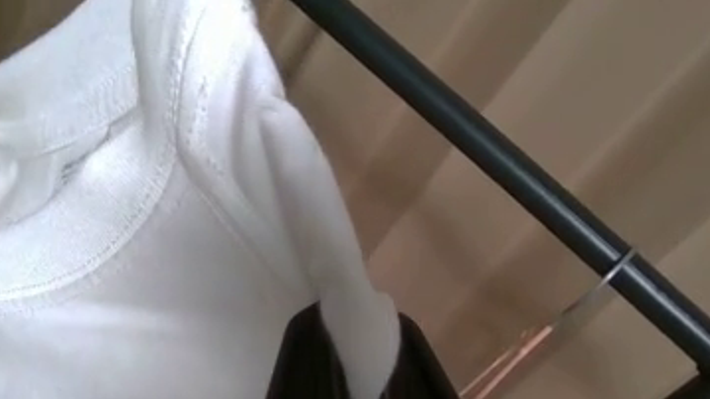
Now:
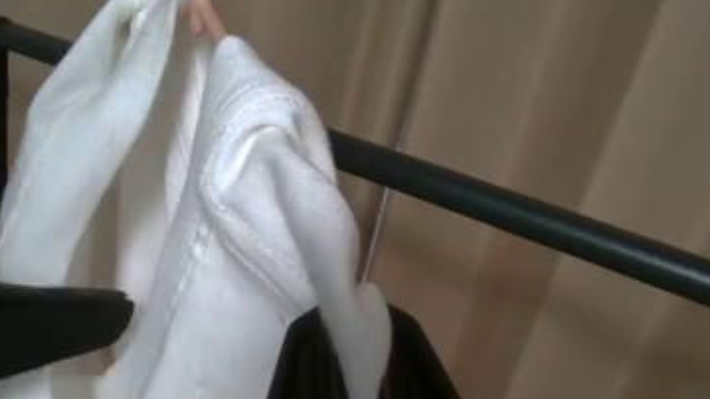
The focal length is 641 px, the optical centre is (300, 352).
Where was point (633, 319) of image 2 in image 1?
[485, 241]
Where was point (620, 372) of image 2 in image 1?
[458, 286]
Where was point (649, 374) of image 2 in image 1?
[481, 295]
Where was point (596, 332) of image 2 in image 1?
[451, 244]
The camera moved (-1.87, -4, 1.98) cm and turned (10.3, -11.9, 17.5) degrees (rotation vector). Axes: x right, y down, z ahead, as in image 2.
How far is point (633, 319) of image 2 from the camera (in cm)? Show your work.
Same point in image 1: (485, 241)
Lens distortion: small
With the camera's turn undone = (485, 241) rotated by (-10.3, 11.9, -17.5) degrees = (604, 278)
Parallax in y = 278 - 319 = -41 px
Pixels from centre = 278 - 352 = -74 px
Depth = (focal length × move down - pixels from centre × move ahead) / parallax = (641 × (-4) - (-74) × 1.98) / (-41) = (-2564 - (-146.52)) / (-41) = -2417.48 / (-41) = 59.0 cm
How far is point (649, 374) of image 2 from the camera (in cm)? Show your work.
Same point in image 1: (481, 295)
Lens distortion: small
With the camera's turn undone = (481, 295) rotated by (-10.3, 11.9, -17.5) degrees = (622, 332)
Parallax in y = 332 - 374 = -42 px
Pixels from centre = 332 - 352 = -20 px
Depth = (focal length × move down - pixels from centre × move ahead) / parallax = (641 × (-4) - (-20) × 1.98) / (-42) = (-2564 - (-39.6)) / (-42) = -2524.4 / (-42) = 60.1 cm
